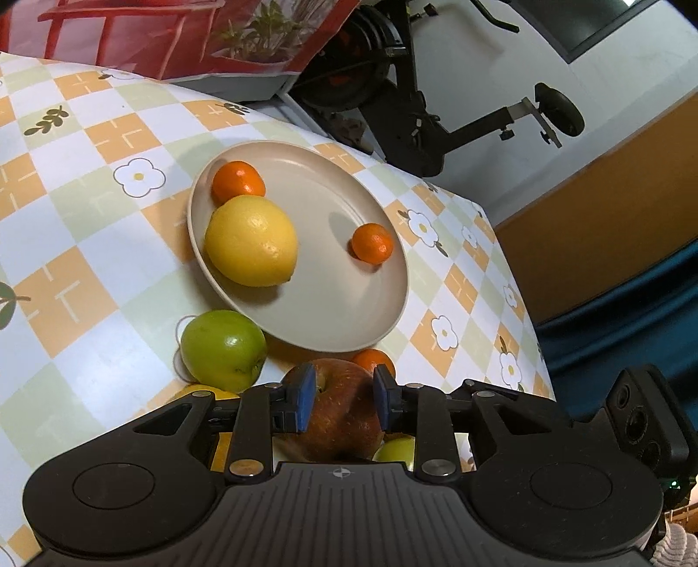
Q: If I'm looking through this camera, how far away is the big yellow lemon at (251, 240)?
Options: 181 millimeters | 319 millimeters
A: 181 millimeters
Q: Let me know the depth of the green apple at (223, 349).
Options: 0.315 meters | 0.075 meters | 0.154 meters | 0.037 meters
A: 0.154 meters
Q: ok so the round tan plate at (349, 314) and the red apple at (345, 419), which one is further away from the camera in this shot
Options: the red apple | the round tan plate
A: the round tan plate
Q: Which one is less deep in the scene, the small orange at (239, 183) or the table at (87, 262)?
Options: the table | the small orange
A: the table
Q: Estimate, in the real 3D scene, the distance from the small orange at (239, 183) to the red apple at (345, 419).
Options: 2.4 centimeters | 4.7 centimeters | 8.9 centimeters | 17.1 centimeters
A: 17.1 centimeters
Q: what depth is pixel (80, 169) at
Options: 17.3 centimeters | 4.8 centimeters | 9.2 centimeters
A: 17.3 centimeters
